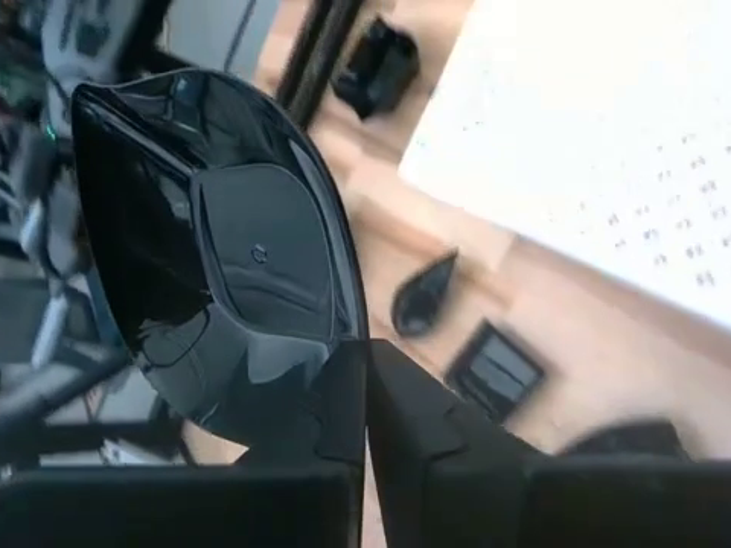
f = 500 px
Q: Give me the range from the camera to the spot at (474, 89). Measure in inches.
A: 11.0 in
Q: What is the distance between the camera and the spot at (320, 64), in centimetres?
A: 57.7 cm
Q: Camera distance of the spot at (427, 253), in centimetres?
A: 45.2 cm
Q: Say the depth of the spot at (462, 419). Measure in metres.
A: 0.071 m
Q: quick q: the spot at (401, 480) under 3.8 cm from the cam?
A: Nope
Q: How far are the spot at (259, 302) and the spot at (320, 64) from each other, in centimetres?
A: 51.2 cm
